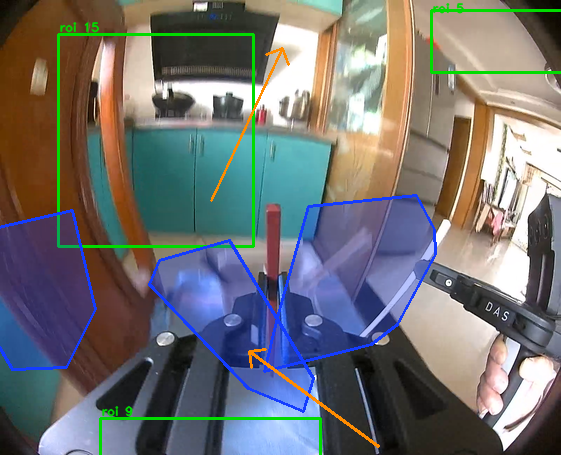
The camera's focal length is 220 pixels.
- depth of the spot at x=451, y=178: 8.8ft
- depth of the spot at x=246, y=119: 5.1ft
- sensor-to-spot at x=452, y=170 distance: 8.6ft
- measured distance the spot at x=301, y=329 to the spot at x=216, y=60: 5.7ft
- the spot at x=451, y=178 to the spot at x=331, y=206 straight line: 10.2ft
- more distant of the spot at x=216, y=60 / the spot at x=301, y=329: the spot at x=216, y=60
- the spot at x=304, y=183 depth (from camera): 4.5ft
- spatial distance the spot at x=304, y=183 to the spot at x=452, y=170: 10.6ft
